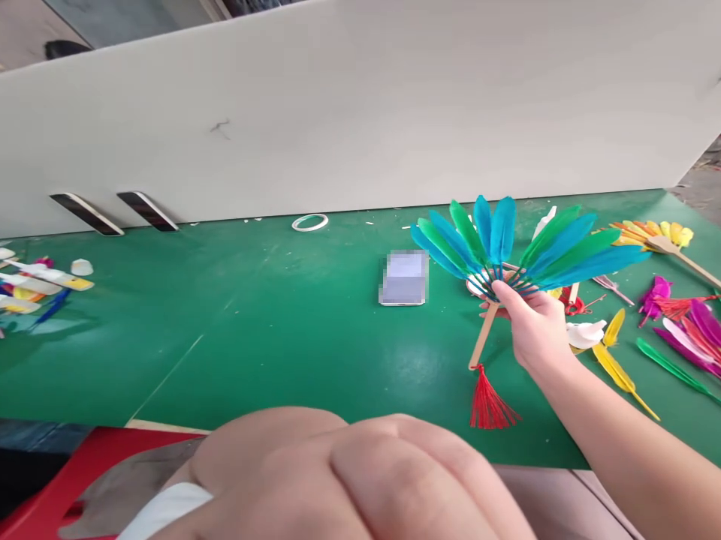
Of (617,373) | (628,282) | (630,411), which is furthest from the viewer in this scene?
(628,282)

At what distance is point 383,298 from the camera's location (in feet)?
1.309

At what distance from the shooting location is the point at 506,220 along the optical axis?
18.3cm

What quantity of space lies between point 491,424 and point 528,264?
22.7 centimetres

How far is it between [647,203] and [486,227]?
50.9 centimetres

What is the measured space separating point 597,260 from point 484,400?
0.230m

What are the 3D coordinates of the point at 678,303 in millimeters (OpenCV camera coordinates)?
(422, 59, 218)

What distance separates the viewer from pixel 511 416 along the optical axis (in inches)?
8.54

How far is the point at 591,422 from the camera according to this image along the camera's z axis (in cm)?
14.5

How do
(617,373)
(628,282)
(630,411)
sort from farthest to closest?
(628,282) → (617,373) → (630,411)

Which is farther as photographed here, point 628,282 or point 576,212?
point 628,282

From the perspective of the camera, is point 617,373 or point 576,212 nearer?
point 576,212

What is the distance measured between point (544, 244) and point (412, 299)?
0.232m

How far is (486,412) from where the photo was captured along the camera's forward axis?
8.98 inches

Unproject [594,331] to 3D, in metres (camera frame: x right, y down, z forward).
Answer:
(0.230, 0.081, 0.183)

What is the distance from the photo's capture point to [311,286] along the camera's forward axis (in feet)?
1.558

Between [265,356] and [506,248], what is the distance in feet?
1.274

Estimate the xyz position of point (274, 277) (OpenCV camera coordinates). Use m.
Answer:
(-0.163, 0.018, 0.532)

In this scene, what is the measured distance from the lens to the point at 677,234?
0.278 metres

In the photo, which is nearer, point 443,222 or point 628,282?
point 443,222

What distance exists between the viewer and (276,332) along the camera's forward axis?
16.91 inches

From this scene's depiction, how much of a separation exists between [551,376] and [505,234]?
16.7 cm

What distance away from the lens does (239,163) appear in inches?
31.05
